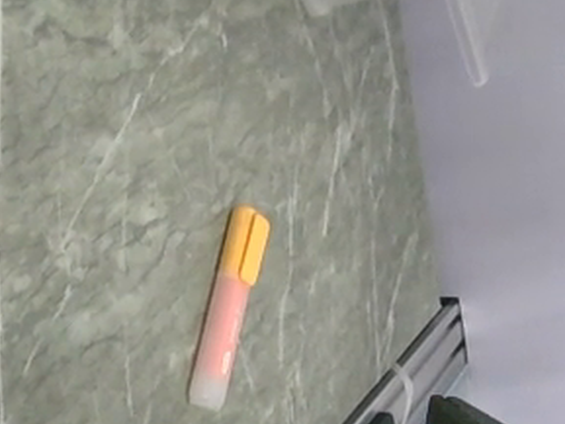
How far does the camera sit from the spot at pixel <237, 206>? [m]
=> Around 0.453 metres.
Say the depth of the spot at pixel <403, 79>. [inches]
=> It's 26.4 inches away.
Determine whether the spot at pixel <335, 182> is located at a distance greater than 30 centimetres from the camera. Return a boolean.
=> True
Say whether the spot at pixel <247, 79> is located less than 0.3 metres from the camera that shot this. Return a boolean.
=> False
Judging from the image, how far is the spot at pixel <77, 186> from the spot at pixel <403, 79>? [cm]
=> Close to 39.0 centimetres.
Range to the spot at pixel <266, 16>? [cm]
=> Somewhere near 49.0 centimetres.
